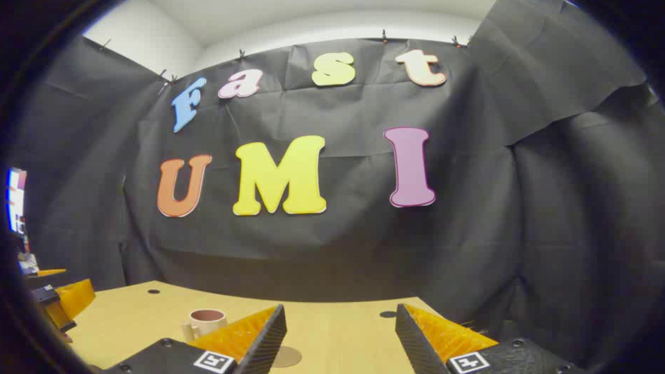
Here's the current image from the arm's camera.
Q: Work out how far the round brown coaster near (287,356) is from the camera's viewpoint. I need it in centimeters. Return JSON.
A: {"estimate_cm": 32.9}
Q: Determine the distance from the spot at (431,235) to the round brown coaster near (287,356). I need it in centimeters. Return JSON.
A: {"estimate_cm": 58.4}
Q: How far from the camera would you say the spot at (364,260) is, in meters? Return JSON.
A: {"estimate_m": 0.691}
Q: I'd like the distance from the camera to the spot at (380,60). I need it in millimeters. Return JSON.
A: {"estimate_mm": 906}
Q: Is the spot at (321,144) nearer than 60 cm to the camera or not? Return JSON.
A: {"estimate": false}
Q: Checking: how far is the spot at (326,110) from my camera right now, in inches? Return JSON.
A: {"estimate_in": 33.8}
